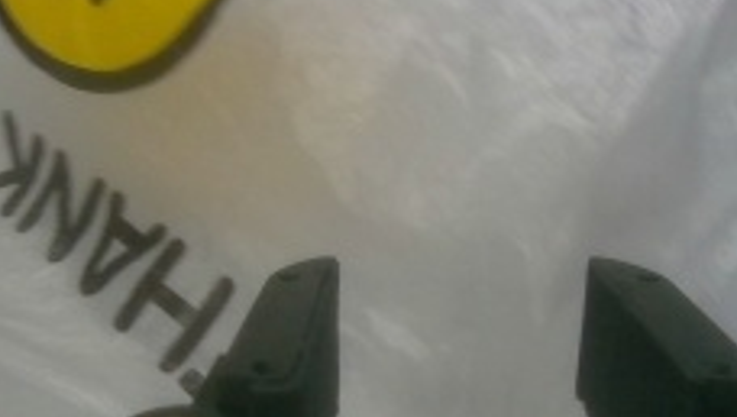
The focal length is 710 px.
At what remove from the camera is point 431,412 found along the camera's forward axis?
0.579 feet

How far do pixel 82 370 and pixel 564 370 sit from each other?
131 millimetres

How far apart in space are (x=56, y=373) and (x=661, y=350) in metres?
0.170

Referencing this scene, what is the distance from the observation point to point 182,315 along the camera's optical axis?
19.8 cm

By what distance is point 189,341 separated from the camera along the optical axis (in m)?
0.194

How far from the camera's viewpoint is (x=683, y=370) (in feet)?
0.228

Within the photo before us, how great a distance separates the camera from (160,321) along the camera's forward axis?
7.78 inches

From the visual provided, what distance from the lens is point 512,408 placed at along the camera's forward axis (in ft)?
0.575

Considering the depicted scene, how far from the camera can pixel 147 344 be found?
195 mm

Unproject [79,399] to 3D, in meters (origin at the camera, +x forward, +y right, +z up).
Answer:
(0.189, -0.078, -0.052)

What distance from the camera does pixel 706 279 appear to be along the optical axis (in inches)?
7.60

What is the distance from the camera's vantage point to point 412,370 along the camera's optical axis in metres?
0.182

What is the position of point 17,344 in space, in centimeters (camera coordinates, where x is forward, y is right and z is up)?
(20.0, -9.9, -3.9)

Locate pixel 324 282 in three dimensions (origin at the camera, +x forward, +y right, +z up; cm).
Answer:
(9.9, -0.6, -1.1)
